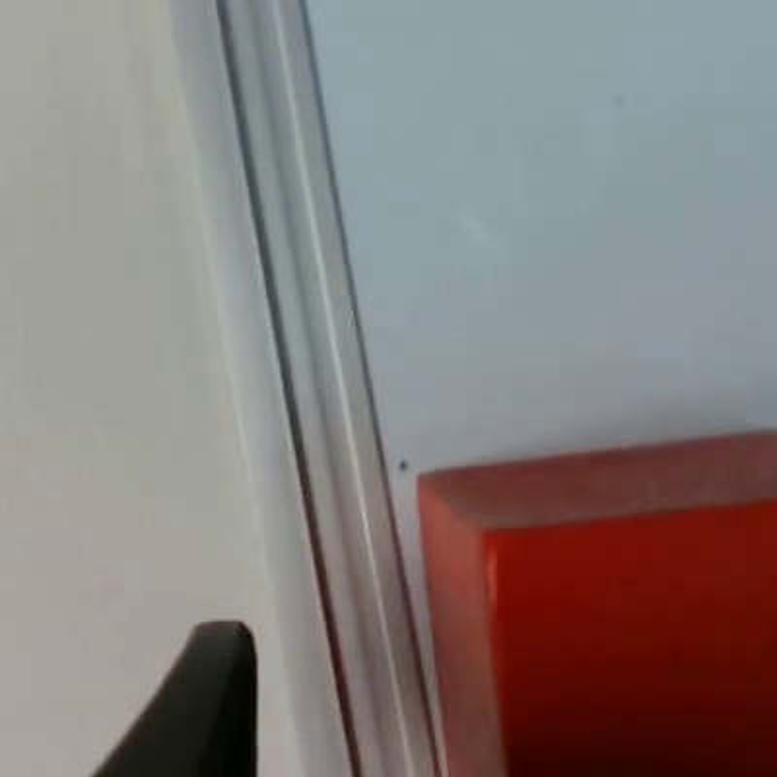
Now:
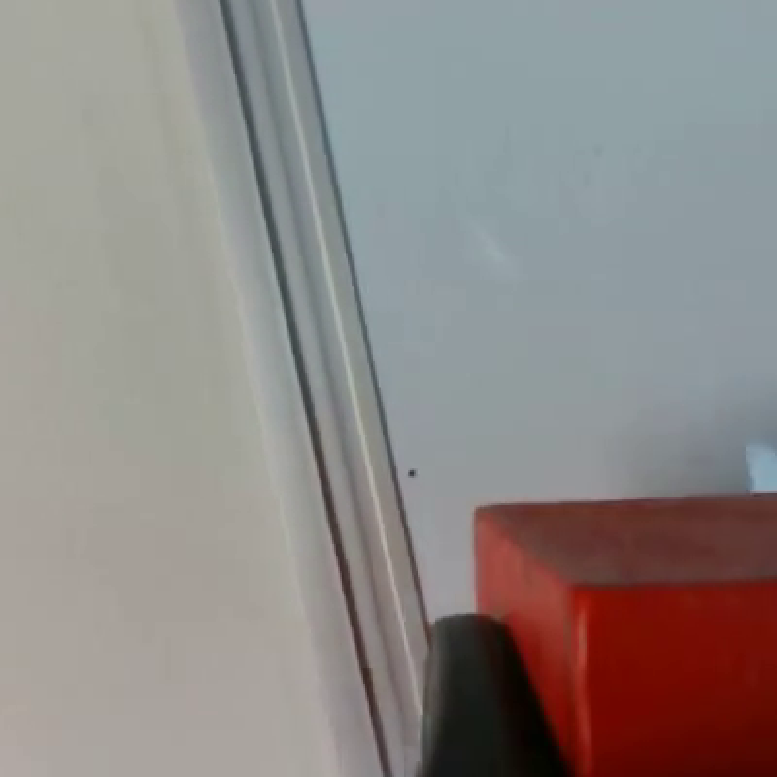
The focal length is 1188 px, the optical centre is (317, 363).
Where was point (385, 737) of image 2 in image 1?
[362, 731]
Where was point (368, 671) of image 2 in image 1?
[346, 664]
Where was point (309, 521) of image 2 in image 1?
[292, 512]
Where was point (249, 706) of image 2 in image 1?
hidden
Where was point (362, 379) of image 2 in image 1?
[350, 370]
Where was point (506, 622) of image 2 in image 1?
on the gripper
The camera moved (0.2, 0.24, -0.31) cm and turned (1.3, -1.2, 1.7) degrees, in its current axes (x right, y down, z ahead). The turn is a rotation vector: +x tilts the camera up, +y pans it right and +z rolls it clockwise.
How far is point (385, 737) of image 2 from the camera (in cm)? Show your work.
Match in image 1: (362, 731)
Lens distortion: small
Without the rotation = (362, 731) rotated by (-1.3, 1.2, -1.7) degrees = (399, 759)
Disparity in y = 759 - 737 = 22 px
Pixels from centre = 759 - 363 = 396 px
Depth = (focal length * move down - pixels from centre * move ahead) / disparity = (1188 * 0.24 - 396 * (-0.31)) / 22 = (285.12 - (-122.76)) / 22 = 407.88 / 22 = 18.5 cm
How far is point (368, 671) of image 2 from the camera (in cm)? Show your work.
Match in image 1: (346, 664)
Lens distortion: small
Without the rotation = (346, 664) rotated by (-1.3, 1.2, -1.7) degrees = (381, 692)
Disparity in y = 692 - 671 = 21 px
Pixels from centre = 692 - 363 = 329 px
Depth = (focal length * move down - pixels from centre * move ahead) / disparity = (1188 * 0.24 - 329 * (-0.31)) / 21 = (285.12 - (-101.99)) / 21 = 387.11 / 21 = 18.4 cm
